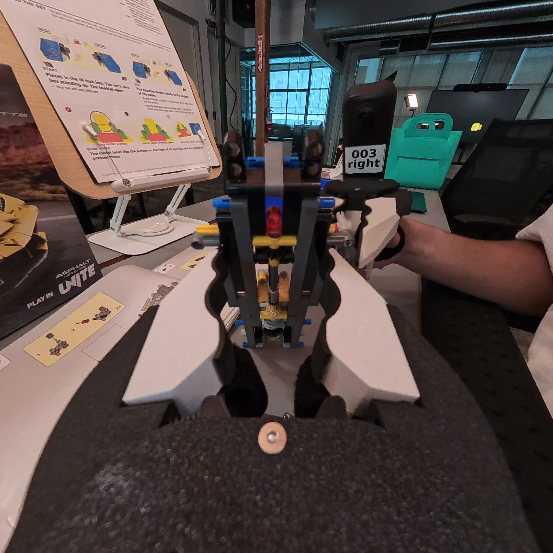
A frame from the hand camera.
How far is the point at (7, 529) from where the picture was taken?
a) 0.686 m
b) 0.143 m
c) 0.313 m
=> b)
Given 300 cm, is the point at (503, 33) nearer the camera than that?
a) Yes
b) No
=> b)
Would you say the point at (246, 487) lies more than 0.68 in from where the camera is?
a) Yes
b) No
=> a)
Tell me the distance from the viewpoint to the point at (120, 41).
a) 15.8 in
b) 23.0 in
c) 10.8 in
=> a)
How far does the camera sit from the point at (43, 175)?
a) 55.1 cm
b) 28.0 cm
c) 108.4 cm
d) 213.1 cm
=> b)
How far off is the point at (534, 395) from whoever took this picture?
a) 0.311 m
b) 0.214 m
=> b)
